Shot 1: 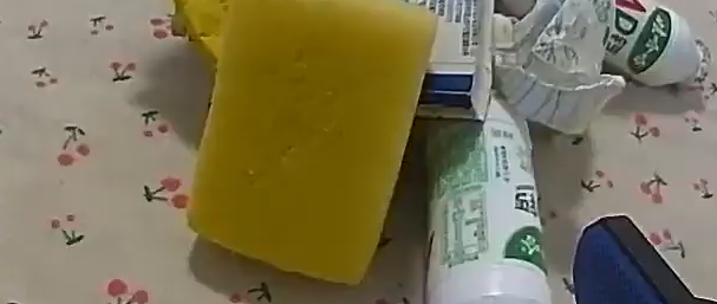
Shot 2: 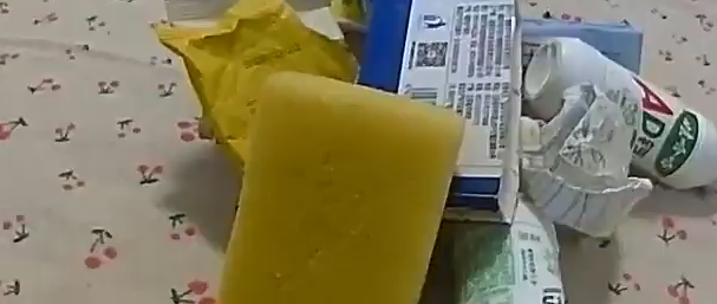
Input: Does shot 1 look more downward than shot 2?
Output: Yes
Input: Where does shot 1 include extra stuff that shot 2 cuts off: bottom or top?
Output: Bottom
